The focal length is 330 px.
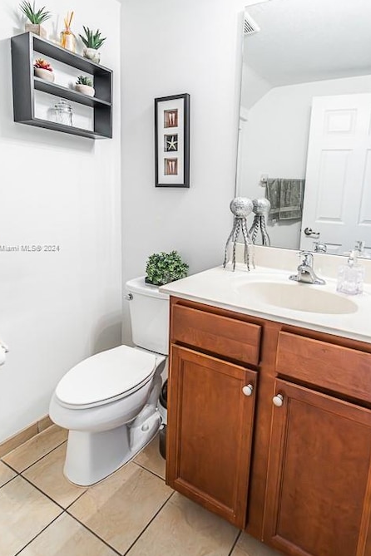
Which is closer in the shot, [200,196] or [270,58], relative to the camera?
[270,58]

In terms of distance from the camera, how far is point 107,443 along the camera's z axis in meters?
1.58

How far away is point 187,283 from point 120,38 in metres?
1.50

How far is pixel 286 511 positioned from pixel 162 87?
1.89m

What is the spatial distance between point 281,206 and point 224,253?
0.37 metres

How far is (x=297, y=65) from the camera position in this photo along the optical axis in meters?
1.32

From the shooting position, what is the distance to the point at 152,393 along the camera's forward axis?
5.24 ft

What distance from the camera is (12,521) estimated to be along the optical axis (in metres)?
1.40

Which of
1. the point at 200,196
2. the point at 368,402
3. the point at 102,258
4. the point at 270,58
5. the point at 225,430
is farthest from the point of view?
the point at 102,258

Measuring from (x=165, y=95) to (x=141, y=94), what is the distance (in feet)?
0.54

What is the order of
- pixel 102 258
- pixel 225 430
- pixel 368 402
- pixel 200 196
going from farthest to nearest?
pixel 102 258 → pixel 200 196 → pixel 225 430 → pixel 368 402

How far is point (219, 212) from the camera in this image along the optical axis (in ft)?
5.36

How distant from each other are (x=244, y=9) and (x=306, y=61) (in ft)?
1.23

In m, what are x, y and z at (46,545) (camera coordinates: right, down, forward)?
(-0.48, 0.93, 1.31)

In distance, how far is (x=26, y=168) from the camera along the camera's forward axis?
1533mm

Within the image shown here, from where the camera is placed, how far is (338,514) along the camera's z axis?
0.97m

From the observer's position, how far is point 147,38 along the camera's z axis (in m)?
1.67

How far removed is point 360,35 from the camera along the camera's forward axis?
1.16 metres

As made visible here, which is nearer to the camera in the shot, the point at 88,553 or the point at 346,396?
the point at 346,396

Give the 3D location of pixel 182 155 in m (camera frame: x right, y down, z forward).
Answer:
(-0.01, -0.64, 1.66)

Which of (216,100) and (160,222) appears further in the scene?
(160,222)

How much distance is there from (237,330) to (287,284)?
1.30ft

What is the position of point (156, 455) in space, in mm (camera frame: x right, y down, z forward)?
(-127, 842, 1702)
